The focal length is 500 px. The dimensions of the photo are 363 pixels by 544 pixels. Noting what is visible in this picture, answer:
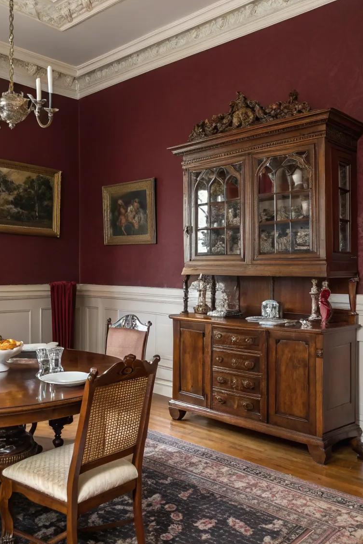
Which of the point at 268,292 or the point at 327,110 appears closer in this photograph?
the point at 327,110

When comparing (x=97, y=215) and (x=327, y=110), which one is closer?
(x=327, y=110)

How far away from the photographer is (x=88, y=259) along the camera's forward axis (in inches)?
244

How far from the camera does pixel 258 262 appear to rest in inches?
157

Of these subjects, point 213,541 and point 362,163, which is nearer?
point 213,541

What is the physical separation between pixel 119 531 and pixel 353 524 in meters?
1.21

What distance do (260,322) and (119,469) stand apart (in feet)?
6.57

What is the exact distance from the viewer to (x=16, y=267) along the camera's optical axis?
5.61 metres

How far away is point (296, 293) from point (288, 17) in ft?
7.72

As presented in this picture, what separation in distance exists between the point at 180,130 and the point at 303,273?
228 cm

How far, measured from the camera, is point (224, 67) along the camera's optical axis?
15.7 ft

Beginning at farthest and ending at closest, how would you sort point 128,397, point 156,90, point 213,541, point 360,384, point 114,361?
point 156,90
point 360,384
point 114,361
point 213,541
point 128,397

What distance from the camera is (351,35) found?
155 inches

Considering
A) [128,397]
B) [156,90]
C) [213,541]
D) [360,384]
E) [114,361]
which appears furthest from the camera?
[156,90]

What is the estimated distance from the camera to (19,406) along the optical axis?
207 centimetres

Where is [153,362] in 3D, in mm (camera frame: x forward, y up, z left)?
(2145, -388, 119)

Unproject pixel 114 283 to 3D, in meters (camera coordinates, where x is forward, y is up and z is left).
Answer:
(5.88, -0.13, 0.79)

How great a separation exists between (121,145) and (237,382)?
3163 mm

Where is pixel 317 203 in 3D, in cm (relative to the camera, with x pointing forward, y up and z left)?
(366, 49, -98)

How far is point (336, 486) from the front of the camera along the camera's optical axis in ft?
10.3

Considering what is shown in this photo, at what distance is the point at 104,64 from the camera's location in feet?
18.7

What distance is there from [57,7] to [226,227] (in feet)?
8.83

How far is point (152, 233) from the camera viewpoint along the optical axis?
5.40 m
